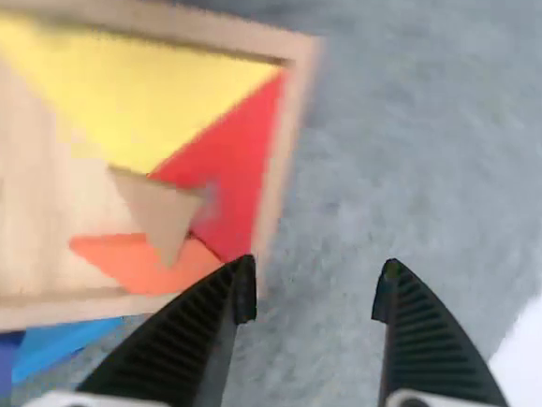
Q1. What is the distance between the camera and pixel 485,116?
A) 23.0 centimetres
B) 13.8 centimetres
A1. A

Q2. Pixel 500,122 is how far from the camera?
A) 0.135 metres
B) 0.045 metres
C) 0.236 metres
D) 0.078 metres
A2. C

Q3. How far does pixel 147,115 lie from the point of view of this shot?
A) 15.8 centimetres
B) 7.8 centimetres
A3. A

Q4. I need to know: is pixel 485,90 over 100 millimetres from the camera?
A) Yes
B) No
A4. A

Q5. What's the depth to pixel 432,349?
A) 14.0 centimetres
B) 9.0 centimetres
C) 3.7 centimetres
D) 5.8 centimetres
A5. B

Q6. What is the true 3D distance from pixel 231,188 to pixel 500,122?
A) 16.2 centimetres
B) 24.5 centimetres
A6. A

